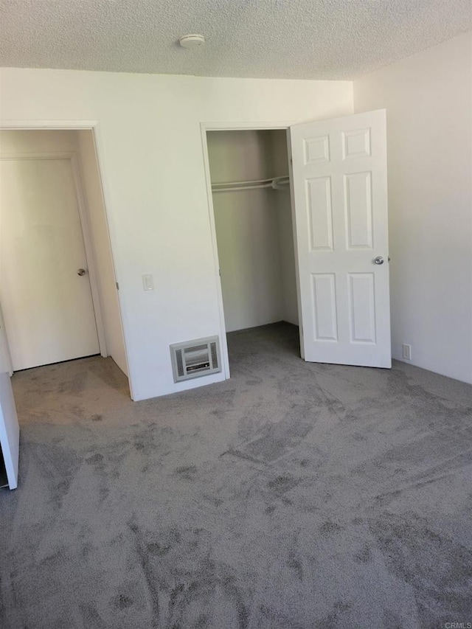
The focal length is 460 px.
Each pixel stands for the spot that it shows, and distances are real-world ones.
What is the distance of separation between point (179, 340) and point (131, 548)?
1.94m

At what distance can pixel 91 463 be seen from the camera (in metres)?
2.82

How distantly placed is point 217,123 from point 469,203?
200 cm

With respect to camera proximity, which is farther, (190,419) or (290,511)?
(190,419)

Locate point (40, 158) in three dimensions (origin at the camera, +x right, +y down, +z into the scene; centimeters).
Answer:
(-196, -157, 457)

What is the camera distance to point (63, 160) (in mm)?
4680

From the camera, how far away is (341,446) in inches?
108

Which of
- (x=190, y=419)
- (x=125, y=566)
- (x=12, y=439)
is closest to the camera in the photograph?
(x=125, y=566)

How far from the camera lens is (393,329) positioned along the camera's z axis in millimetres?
4102

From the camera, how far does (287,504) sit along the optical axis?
2.25 metres

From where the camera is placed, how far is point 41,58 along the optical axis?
2.86 m

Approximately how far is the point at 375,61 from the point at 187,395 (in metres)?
3.06

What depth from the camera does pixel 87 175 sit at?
14.4 feet

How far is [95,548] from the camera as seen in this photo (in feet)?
6.80

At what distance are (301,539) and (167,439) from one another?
1.28 metres

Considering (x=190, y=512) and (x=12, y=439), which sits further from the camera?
(x=12, y=439)

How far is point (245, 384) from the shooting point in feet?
12.7

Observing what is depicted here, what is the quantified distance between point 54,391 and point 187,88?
2826mm

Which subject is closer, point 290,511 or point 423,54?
point 290,511

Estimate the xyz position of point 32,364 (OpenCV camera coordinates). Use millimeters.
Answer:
(-2169, 533, 4848)

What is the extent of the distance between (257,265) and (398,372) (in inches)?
96.6

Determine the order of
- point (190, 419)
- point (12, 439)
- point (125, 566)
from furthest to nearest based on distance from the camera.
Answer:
1. point (190, 419)
2. point (12, 439)
3. point (125, 566)

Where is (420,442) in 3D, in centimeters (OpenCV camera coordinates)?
(109, 76, 270)
